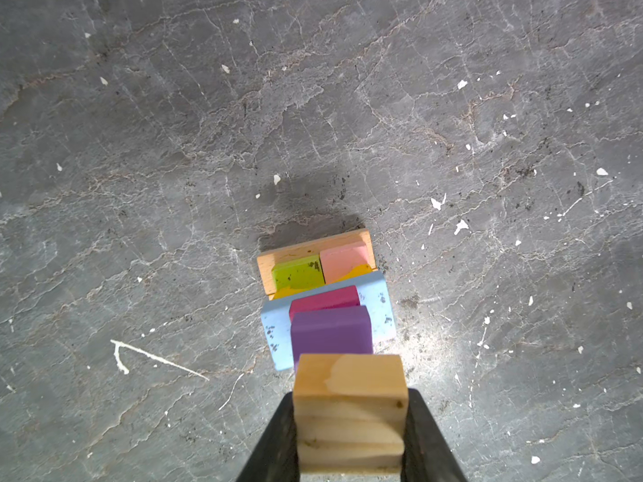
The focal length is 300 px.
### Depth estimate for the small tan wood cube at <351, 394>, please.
about 78 millimetres

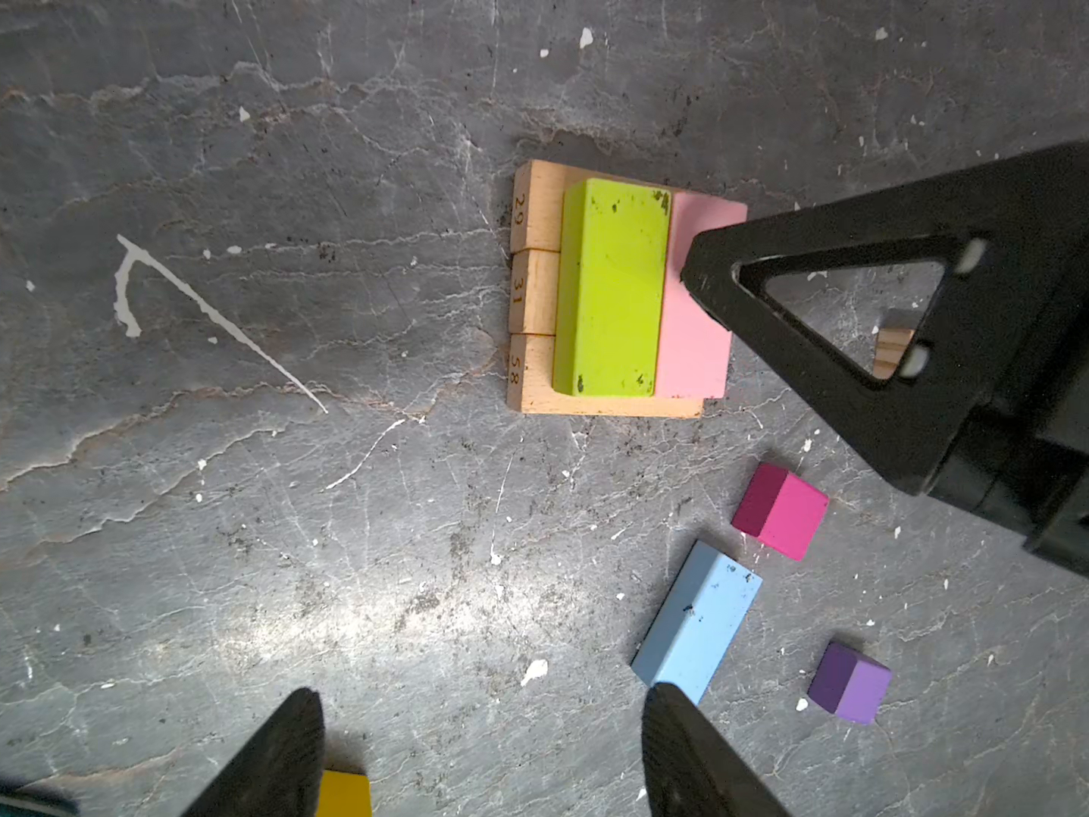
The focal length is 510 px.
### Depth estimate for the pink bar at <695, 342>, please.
about 171 millimetres

